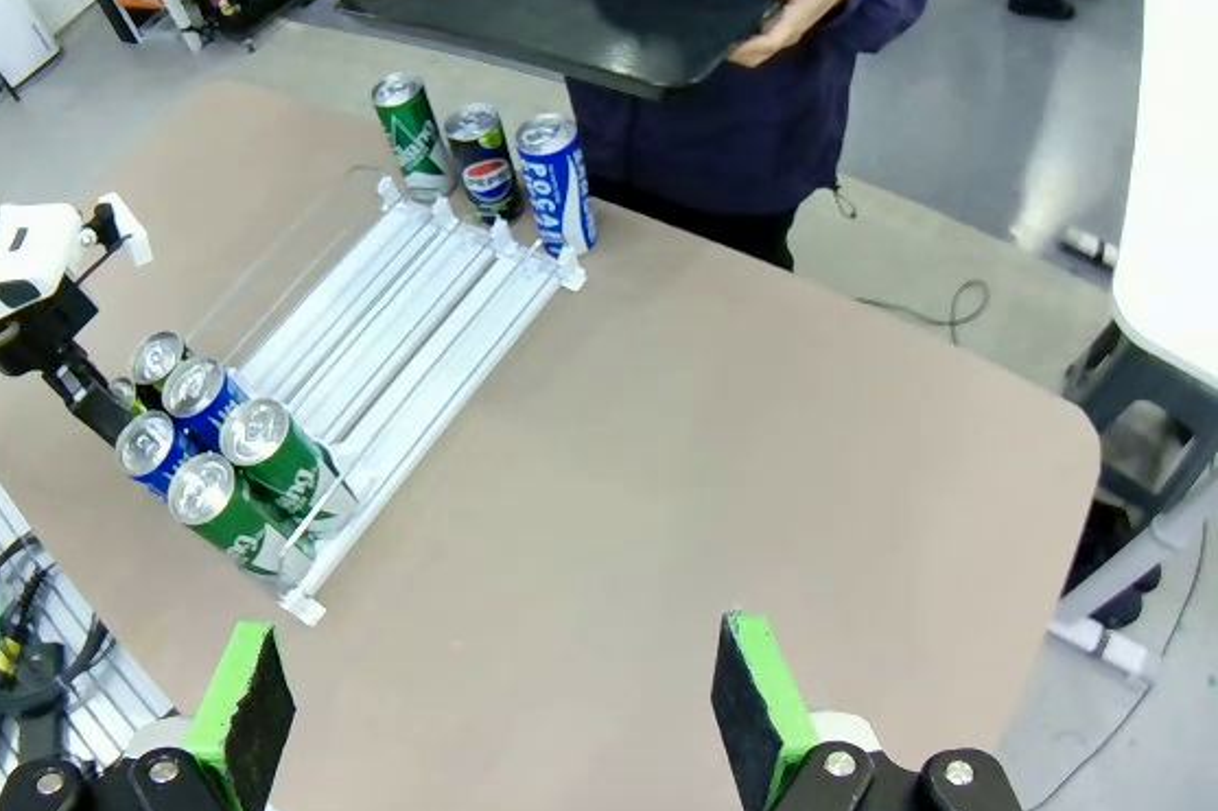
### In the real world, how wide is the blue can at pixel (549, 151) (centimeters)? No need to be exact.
Approx. 5cm

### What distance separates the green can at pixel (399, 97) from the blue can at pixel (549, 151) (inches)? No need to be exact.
Approx. 7in

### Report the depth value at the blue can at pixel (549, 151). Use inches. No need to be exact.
Approx. 24in

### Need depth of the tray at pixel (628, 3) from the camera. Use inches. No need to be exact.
Approx. 24in

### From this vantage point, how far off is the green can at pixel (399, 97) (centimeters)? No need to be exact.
Approx. 70cm

